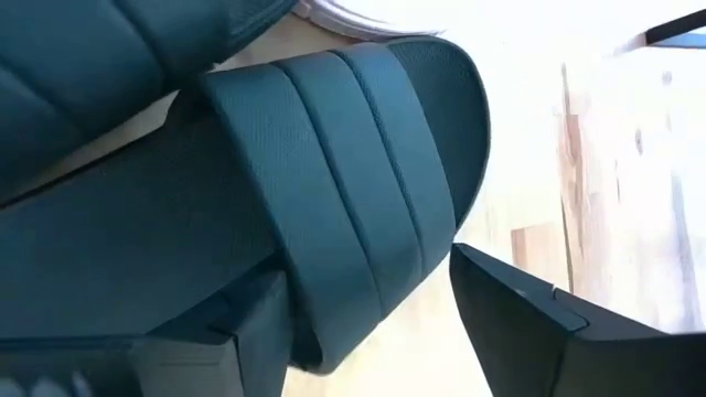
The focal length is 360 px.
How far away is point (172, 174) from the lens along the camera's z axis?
3.88 inches

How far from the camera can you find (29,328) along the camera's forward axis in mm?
92

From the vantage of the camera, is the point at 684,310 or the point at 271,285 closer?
the point at 271,285

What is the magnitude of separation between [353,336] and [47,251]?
0.083m

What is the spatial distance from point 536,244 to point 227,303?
190 mm

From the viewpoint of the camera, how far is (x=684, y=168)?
267 millimetres

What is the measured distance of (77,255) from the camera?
0.306 ft

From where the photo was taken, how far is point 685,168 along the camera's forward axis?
26.8 cm

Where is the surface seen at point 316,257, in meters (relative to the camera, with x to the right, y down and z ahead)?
(-0.009, 0.015, 0.090)

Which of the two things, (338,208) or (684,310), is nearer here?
(338,208)

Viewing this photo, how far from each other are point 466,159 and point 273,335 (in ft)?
0.356

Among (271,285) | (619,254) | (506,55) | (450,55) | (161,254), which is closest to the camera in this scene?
(271,285)

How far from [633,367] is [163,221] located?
104mm

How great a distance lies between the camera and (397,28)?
0.171 metres

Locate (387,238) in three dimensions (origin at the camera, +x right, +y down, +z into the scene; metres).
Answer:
(0.010, 0.011, 0.103)

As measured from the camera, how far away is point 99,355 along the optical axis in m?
0.034

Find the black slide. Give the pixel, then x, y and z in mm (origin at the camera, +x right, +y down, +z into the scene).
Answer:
(331, 199), at (-5, 0, 94)

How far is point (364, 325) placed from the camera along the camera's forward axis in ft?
0.336
